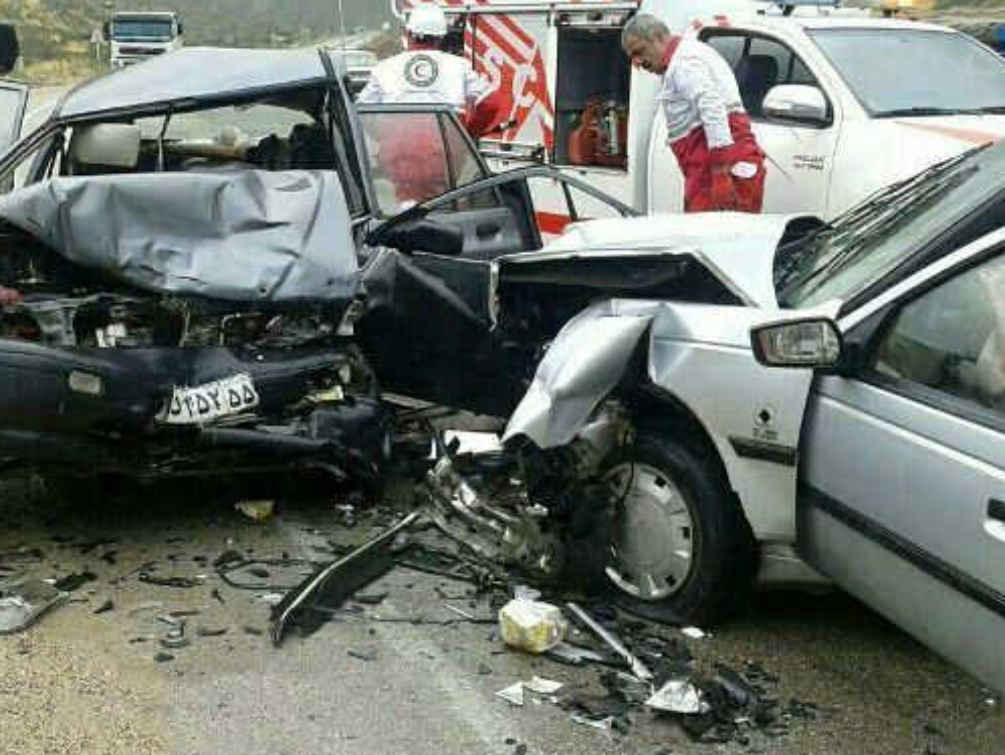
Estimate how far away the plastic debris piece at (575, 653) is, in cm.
415.2
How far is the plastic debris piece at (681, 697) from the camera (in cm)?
378.9
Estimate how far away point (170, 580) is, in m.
4.812
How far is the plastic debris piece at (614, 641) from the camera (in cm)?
416.2
